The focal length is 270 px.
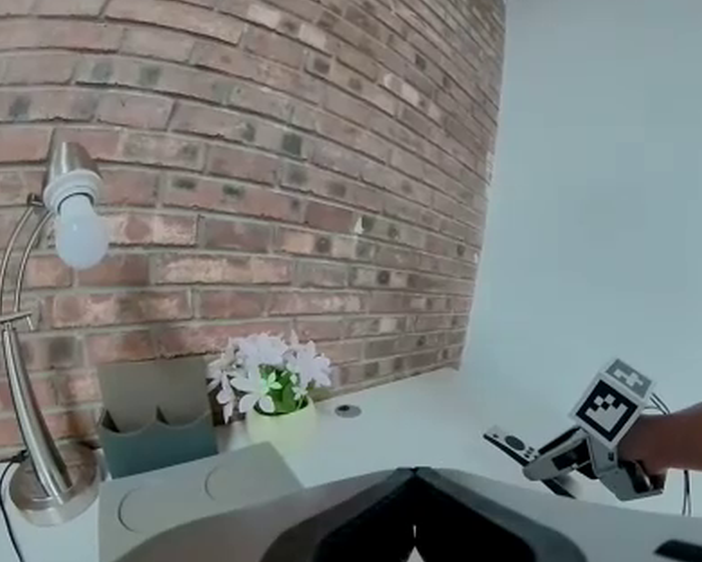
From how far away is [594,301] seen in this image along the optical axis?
599 millimetres

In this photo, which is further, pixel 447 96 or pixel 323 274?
pixel 447 96

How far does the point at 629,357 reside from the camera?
1.616 feet

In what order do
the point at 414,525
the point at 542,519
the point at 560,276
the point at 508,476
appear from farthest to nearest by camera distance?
the point at 560,276
the point at 508,476
the point at 414,525
the point at 542,519

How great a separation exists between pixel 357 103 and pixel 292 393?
0.589m

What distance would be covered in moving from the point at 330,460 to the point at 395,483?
386 millimetres

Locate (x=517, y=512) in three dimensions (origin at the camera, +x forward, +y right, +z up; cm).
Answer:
(4.9, 4.5, -6.4)

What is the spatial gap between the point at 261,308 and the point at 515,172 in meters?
0.915

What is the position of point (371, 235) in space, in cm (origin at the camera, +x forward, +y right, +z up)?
(63.8, 4.6, 10.7)

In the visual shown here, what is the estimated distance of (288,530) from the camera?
0.055 meters

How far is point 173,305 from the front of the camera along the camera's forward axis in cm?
42.4

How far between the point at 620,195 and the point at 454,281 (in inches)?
23.12

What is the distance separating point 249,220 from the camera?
0.484 m

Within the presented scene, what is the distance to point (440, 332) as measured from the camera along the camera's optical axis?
2.755 feet

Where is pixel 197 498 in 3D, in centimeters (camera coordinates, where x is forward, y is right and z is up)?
(24.2, -19.4, -23.6)

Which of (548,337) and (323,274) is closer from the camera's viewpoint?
(323,274)

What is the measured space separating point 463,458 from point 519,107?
1158mm

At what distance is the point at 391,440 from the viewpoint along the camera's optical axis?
45.3 centimetres

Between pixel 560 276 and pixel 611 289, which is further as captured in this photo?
pixel 560 276

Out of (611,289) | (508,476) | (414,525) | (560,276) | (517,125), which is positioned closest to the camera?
(414,525)

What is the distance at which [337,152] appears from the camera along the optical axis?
562 millimetres

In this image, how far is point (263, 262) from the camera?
0.506 m

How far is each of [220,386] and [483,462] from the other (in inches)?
19.21
